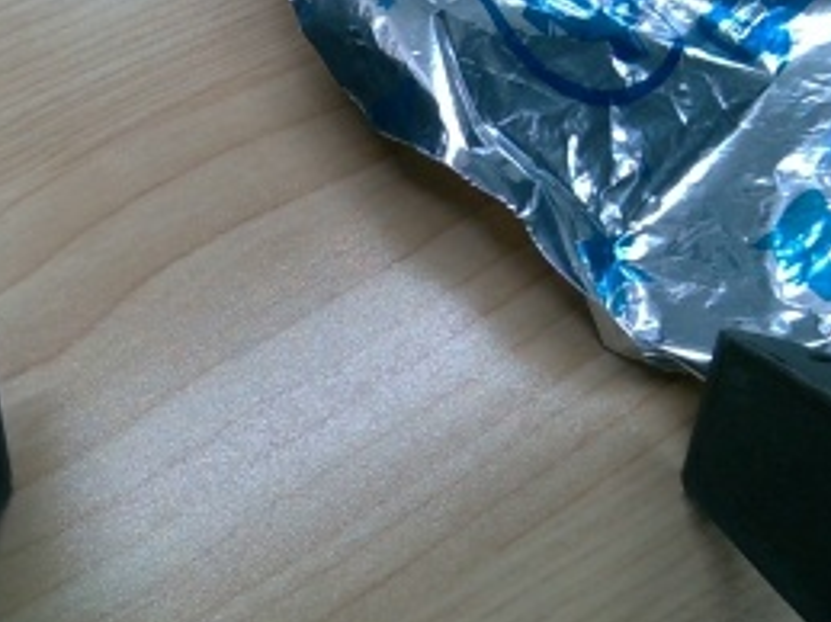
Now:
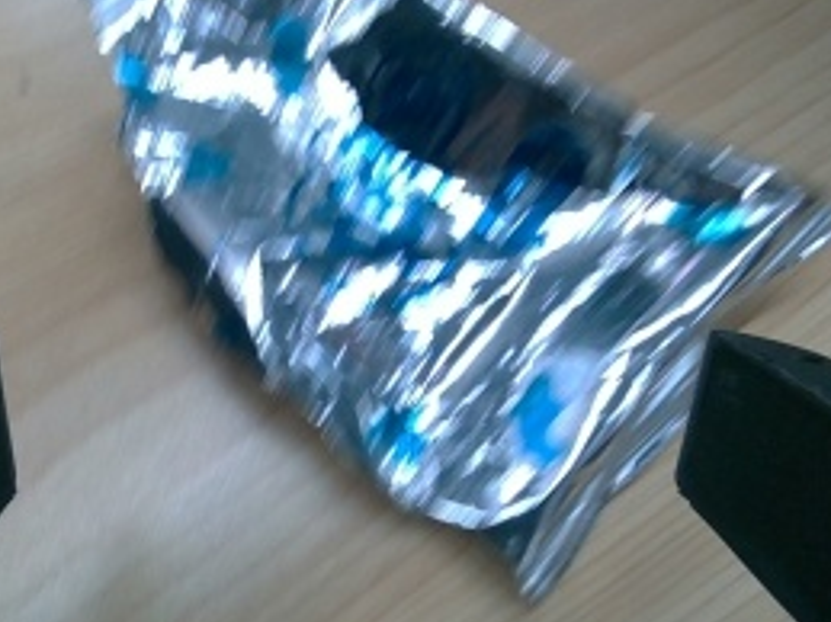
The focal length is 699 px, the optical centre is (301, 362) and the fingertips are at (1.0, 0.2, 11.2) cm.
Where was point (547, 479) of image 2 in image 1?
[828, 317]
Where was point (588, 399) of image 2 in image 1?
out of view
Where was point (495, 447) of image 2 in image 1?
[746, 277]
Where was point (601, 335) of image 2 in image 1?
out of view
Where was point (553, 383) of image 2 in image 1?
[825, 200]
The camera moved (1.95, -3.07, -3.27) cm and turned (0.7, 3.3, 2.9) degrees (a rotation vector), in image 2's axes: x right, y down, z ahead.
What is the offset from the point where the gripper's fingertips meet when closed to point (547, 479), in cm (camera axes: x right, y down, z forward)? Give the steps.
Same point in image 1: (828, 317)
Lens distortion: small
With the camera's turn undone = (828, 317) rotated by (-0.7, -3.3, -2.9) degrees = (764, 303)
Shift in x = 764 − 547 = 217 px
Pixels from centre = 764 − 301 = 463 px
Depth = (focal length × move right − pixels from centre × move ahead) ÷ shift = (699 × 1.95 − 463 × (-3.27)) ÷ 217 = (1363.05 − (-1514.01)) ÷ 217 = 2877.06 ÷ 217 = 13.3 cm
Right of the camera = (x − centre x) × depth ÷ focal length = (547 − 301) × 13.3 ÷ 699 = 4.7 cm
Down from the camera = (y − centre y) × depth ÷ focal length = (479 − 362) × 13.3 ÷ 699 = 2.2 cm
From the fingertips = (right, down, depth) − fingertips = (4.7, 2.2, 13.3) − (1.0, 0.2, 11.2) = (3.7, 2.0, 2.1) cm
Between the fingers? no
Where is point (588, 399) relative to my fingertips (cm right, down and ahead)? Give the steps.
Same point in image 1: out of view, so can't triangulate
Depth by eye ≈ 13.5 cm
Right of the camera = (x − centre x) × depth ÷ focal length = (588 − 301) × 13.5 ÷ 699 = 5.5 cm
Down from the camera = (y − centre y) × depth ÷ focal length = (399 − 362) × 13.5 ÷ 699 = 0.7 cm
From the fingertips = (right, down, depth) − fingertips = (5.5, 0.7, 13.5) − (1.0, 0.2, 11.2) = (4.5, 0.5, 2.3) cm
Between the fingers? no
